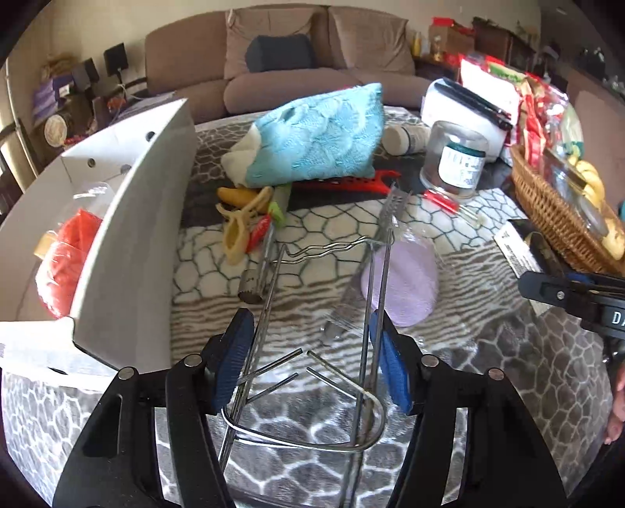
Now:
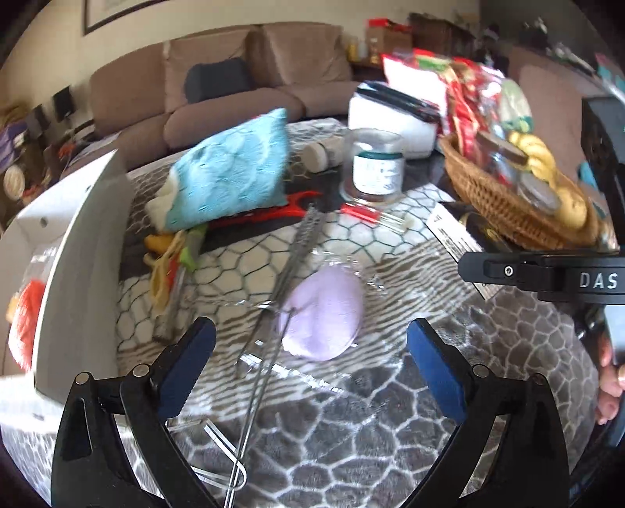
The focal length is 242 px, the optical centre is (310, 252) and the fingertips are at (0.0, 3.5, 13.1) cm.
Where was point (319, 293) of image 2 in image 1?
[406, 269]
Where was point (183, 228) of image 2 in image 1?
[269, 183]
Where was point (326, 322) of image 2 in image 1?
[413, 297]
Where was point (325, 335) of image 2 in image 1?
[411, 310]
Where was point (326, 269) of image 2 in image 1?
[412, 247]
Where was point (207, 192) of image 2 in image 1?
[301, 151]
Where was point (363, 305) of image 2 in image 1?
[444, 287]
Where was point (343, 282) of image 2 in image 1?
[428, 263]
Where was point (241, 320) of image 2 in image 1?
[329, 284]
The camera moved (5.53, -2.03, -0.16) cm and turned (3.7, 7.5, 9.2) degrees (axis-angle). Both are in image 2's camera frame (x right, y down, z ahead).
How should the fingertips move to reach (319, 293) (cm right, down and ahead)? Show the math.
In image 1: (406, 269)
Lens distortion: too large to triangulate
Depth ≈ 19.5 cm
Right of the camera = (x − centre x) × depth ÷ focal length = (319 − 310) × 19.5 ÷ 242 = 0.7 cm
Down from the camera = (y − centre y) × depth ÷ focal length = (293 − 252) × 19.5 ÷ 242 = 3.3 cm
From the fingertips = (right, down, depth) − fingertips = (0.7, 3.3, 19.5) − (0.0, 3.5, 13.1) = (0.7, -0.2, 6.4) cm
Between the fingers? no
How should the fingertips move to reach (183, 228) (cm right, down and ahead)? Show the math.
In image 1: (269, 183)
Lens distortion: too large to triangulate
Depth ≈ 23.7 cm
Right of the camera ≈ -14.0 cm
Down from the camera ≈ -2.6 cm
From the fingertips = (right, down, depth) − fingertips = (-14.0, -2.6, 23.7) − (0.0, 3.5, 13.1) = (-14.0, -6.1, 10.6) cm
Between the fingers? no
